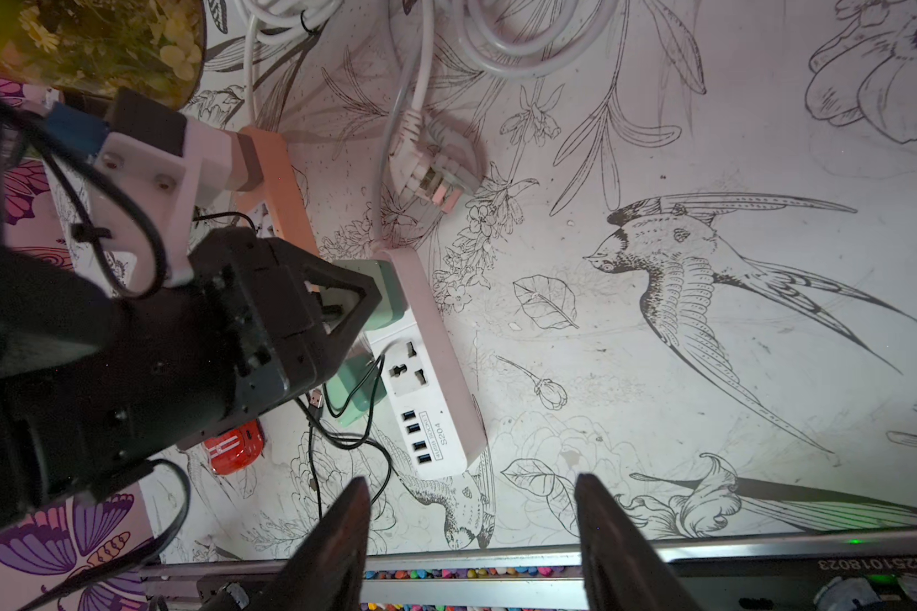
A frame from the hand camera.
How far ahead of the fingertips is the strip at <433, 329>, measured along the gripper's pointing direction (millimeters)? Around 173 millimeters.
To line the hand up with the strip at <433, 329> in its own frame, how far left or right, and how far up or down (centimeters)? Left: 3.1 centimeters and down: 6.3 centimeters.
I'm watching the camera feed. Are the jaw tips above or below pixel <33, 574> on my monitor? Above.
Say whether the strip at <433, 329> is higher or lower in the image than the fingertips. Higher.
